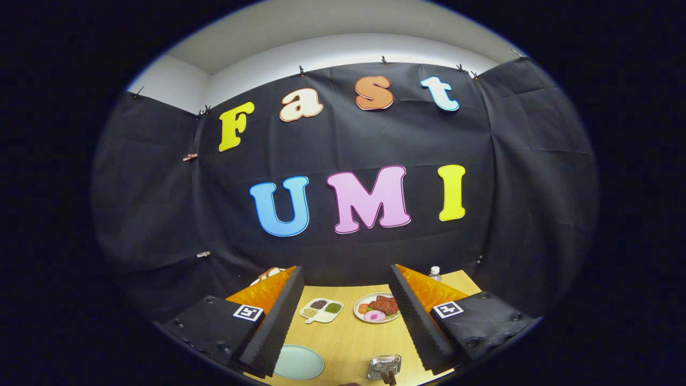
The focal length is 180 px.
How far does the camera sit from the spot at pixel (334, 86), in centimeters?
~74.7 cm
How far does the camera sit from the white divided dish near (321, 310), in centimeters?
~58.6 cm
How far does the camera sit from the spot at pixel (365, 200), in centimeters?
~79.5 cm
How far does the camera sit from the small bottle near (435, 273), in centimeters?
~49.3 cm
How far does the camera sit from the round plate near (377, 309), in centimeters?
~54.2 cm
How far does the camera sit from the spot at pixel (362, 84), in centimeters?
~73.7 cm
